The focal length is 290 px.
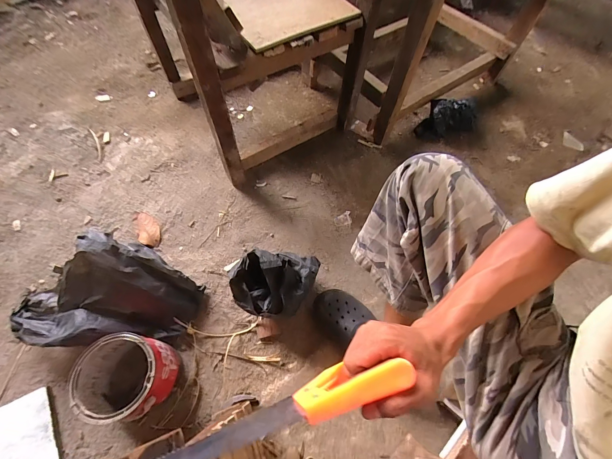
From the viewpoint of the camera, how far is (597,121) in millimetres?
1179

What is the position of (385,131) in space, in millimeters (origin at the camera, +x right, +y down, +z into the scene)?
(297, -365, 1064)

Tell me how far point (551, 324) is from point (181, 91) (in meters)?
1.232

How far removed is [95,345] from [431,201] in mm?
664

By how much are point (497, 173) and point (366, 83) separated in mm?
562

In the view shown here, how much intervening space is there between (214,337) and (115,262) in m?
0.296

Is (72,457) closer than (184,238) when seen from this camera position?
Yes

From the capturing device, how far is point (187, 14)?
1.639ft

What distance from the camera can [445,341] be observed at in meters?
0.298

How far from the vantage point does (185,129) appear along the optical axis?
103.6cm

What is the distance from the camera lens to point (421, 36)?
0.777 m

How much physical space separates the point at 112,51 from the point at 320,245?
1216mm

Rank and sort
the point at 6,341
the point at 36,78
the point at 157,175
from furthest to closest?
the point at 36,78
the point at 157,175
the point at 6,341

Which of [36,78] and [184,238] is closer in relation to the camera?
[184,238]

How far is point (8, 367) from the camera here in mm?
675

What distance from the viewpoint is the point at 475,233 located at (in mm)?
405

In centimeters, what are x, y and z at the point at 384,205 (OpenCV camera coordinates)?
(14.6, -4.5, 53.0)

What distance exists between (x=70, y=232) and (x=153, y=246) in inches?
9.91

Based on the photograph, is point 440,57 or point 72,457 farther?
point 440,57

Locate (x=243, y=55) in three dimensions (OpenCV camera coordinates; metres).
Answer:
(-0.146, -0.403, 0.663)

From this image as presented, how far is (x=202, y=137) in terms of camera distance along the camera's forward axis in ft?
3.331

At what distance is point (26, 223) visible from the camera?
84.3 cm

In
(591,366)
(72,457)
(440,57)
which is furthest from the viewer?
(440,57)
